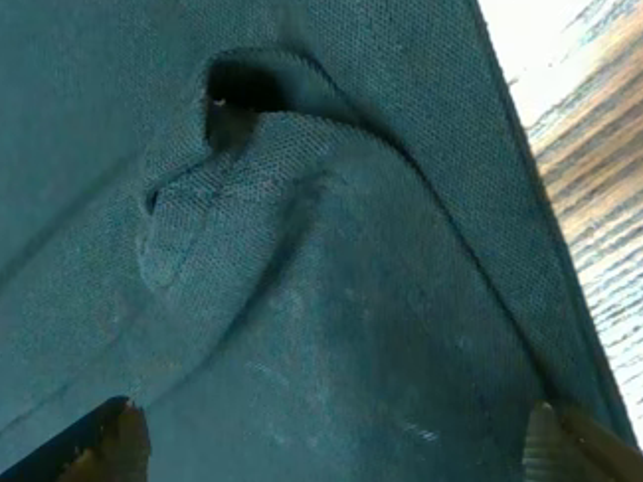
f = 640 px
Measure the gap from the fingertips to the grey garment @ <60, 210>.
~4.6 inches

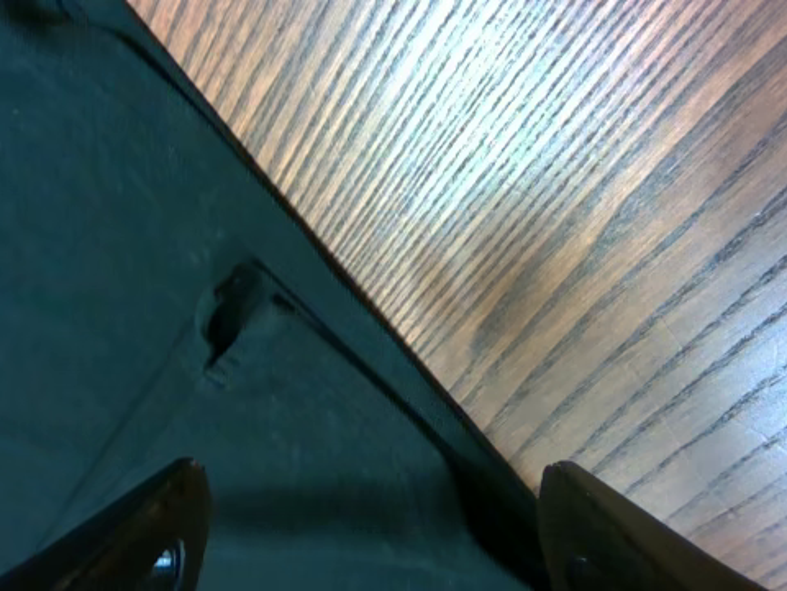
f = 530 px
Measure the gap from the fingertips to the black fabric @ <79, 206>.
~6.8 inches

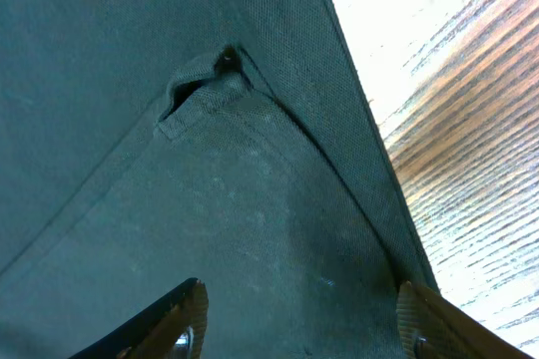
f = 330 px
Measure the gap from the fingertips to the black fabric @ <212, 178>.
~3.3 inches

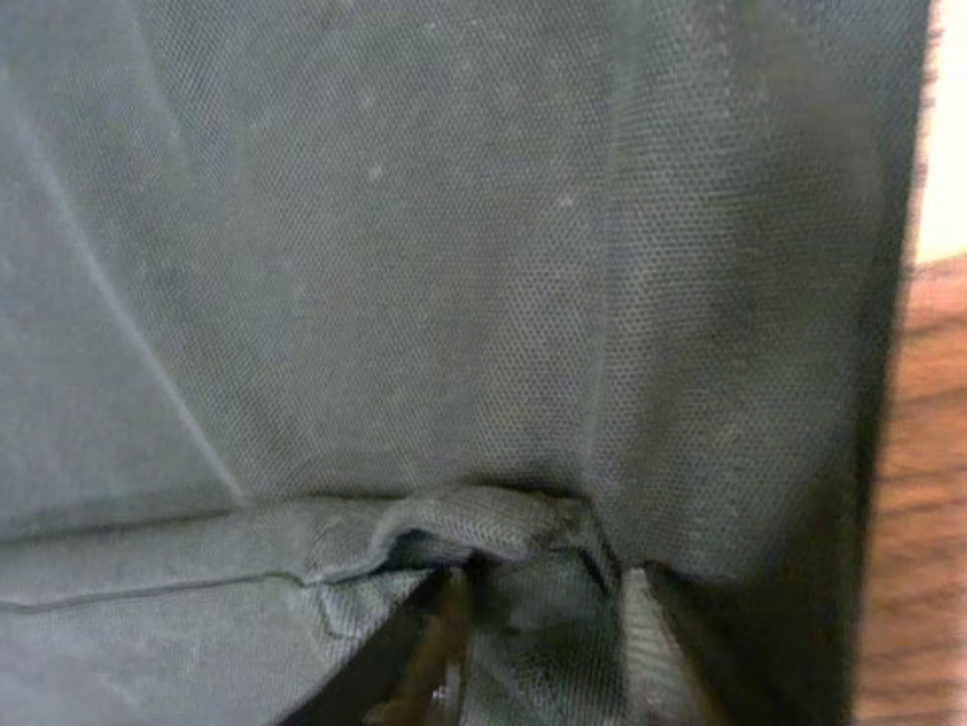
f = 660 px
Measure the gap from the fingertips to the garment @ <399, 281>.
~2.1 inches

